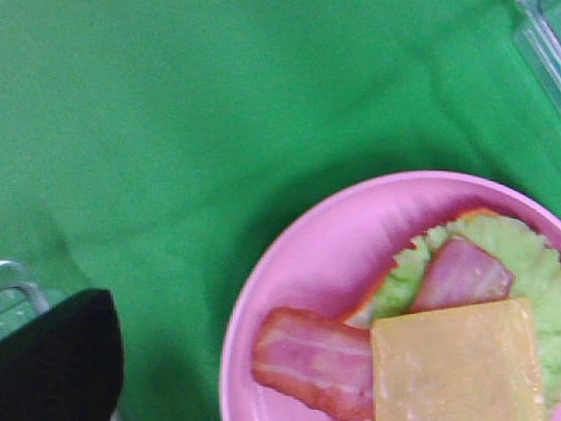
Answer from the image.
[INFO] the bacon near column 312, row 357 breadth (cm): 4.3
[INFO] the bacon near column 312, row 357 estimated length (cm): 6.2
